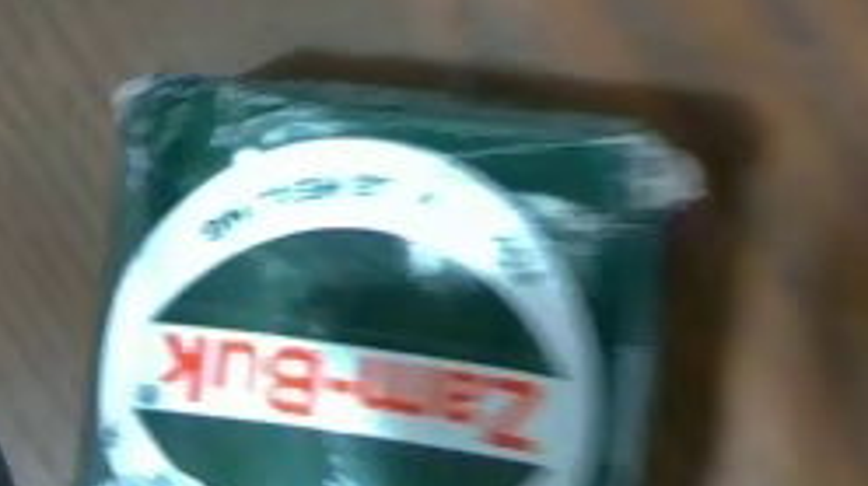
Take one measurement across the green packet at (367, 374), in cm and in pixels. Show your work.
Real size ≈ 6.1 cm
Edge pixels: (101, 327), (642, 423)
Apparent size = sqrt((642 - 101)^2 + (423 - 327)^2) = 549 px
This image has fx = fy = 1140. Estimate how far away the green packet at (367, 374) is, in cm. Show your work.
Depth = focal length * real size / apparent size = 1140 * 6.1 / 549 = 12.7 cm
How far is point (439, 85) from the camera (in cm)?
15.0
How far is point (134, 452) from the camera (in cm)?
12.5
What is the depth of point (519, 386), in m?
0.12
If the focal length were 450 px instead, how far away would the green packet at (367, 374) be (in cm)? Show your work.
Depth = focal length * real size / apparent size = 450 * 6.1 / 549 = 5.0 cm
